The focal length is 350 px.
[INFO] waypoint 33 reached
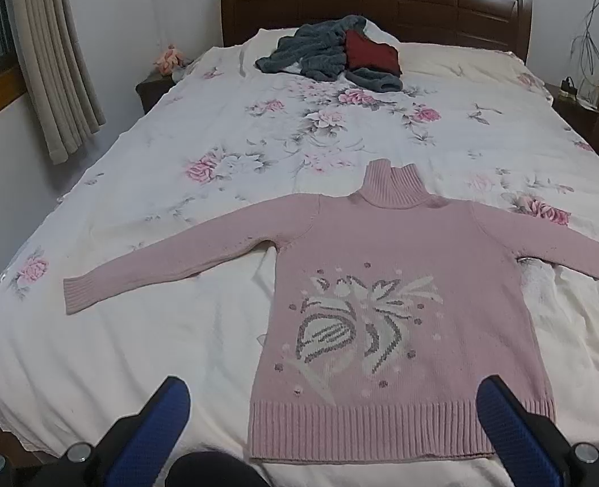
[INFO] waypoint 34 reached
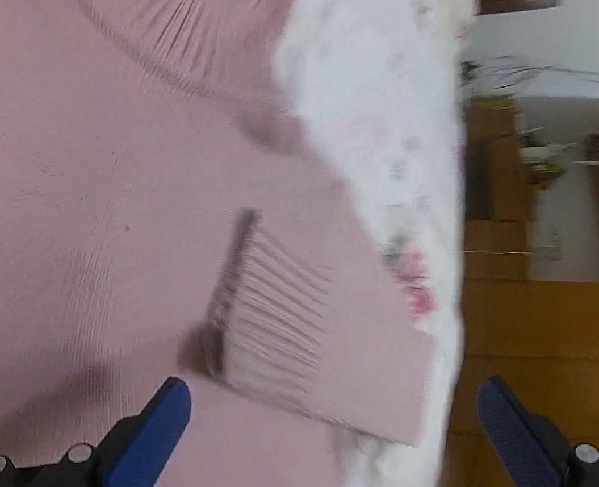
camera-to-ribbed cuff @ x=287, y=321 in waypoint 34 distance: 19.0 cm
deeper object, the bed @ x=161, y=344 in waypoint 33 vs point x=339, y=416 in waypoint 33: The bed @ x=161, y=344 in waypoint 33
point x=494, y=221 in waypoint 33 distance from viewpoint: 64.5 cm
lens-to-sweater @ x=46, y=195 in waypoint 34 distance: 9.1 cm
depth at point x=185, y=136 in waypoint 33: 99.8 cm
